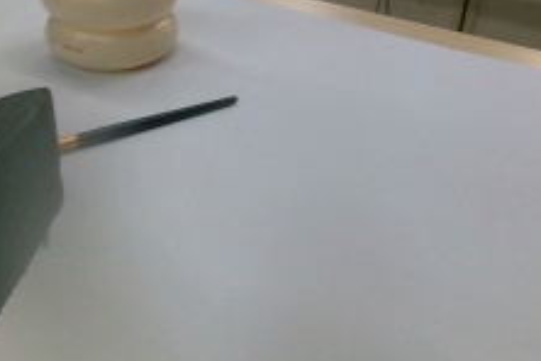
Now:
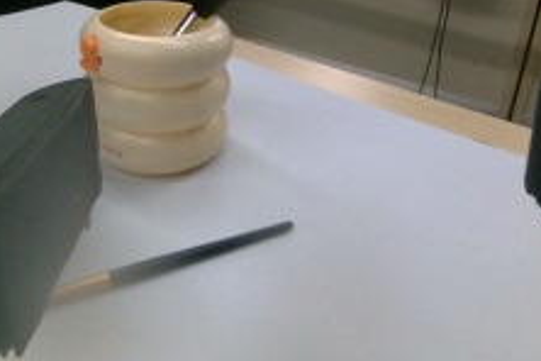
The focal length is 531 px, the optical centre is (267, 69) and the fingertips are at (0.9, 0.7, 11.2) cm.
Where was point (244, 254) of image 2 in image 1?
[195, 122]
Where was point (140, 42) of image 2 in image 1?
out of view
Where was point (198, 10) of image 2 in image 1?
out of view
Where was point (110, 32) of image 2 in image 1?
out of view
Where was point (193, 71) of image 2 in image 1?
out of view
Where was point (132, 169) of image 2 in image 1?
[90, 66]
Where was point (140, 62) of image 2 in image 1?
out of view
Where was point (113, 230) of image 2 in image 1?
[77, 110]
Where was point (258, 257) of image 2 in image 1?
[207, 125]
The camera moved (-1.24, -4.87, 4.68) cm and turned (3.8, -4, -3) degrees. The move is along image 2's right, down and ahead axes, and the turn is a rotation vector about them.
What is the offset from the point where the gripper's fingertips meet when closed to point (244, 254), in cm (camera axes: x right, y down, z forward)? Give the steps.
Same point in image 1: (195, 122)
Lens distortion: small
With the camera's turn undone = (195, 122) rotated by (-3.8, 4, 3) degrees = (228, 154)
Shift in y = 154 - 254 = -100 px
Pixels from centre = 154 - 69 = 85 px
Depth = (focal length * move down - pixels from centre * move ahead) / shift = (531 * (-4.87) - 85 * 4.68) / (-100) = (-2585.97 - 397.8) / (-100) = -2983.77 / (-100) = 29.8 cm
Right of the camera = (x - centre x) * depth / focal length = (244 - 267) * 29.8 / 531 = -1.3 cm
Down from the camera = (y - centre y) * depth / focal length = (254 - 69) * 29.8 / 531 = 10.4 cm
Offset = (right, down, depth) - fingertips = (-1.3, 10.4, 29.8) - (0.9, 0.7, 11.2) = (-2.2, 9.7, 18.6) cm
Is that point where the fingertips would close? no
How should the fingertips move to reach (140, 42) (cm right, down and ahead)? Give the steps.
Same point in image 1: out of view, so can't triangulate
Depth by eye ≈ 32.1 cm
Right of the camera = (x - centre x) * depth / focal length = (140 - 267) * 32.1 / 531 = -7.7 cm
Down from the camera = (y - centre y) * depth / focal length = (42 - 69) * 32.1 / 531 = -1.6 cm
Offset = (right, down, depth) - fingertips = (-7.7, -1.6, 32.1) - (0.9, 0.7, 11.2) = (-8.6, -2.3, 20.9) cm
Is that point where the fingertips would close? no
